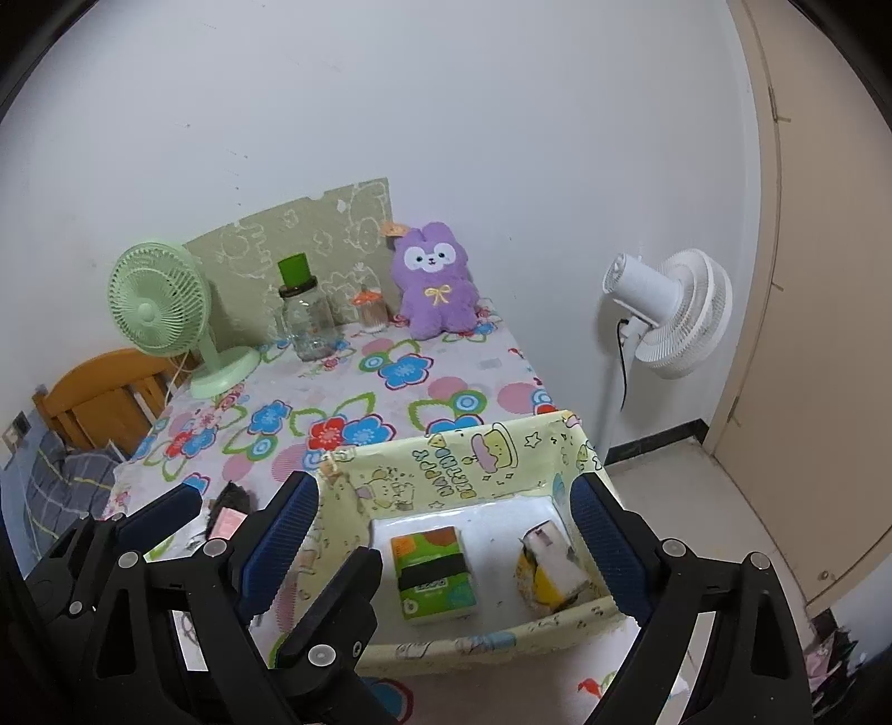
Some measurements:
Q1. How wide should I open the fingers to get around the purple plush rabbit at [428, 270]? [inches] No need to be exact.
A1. 5 in.

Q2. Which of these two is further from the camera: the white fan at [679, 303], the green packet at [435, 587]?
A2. The white fan.

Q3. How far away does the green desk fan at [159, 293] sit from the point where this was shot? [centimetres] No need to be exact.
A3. 39 cm.

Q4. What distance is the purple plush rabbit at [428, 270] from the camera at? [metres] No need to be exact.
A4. 0.57 m.

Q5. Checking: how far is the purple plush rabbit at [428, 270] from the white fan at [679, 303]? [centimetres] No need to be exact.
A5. 49 cm.

